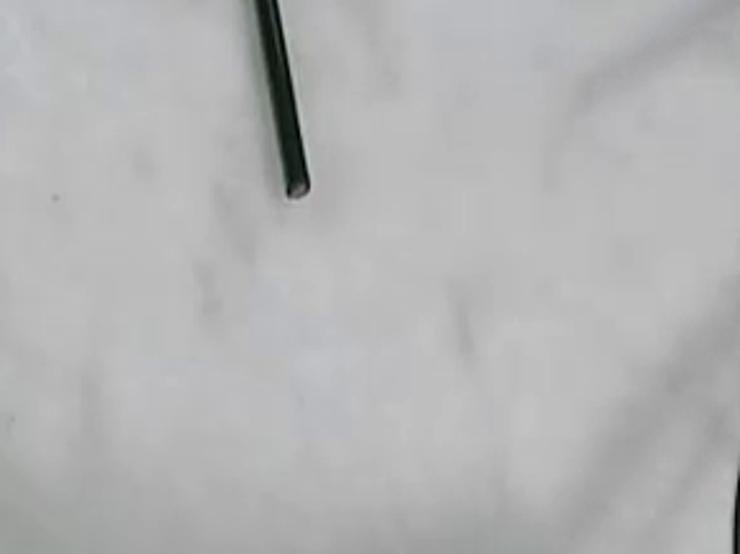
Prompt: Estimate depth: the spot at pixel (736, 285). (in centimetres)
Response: Roughly 15.6 cm from the viewpoint.

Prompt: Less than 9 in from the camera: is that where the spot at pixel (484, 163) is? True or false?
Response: True.

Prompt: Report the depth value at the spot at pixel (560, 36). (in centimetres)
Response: Roughly 16.6 cm from the viewpoint.

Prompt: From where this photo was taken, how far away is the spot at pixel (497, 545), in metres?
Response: I'd estimate 0.153 m.

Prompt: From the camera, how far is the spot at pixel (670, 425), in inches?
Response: 6.0 in or so.

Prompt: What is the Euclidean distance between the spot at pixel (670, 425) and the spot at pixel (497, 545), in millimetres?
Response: 27 mm

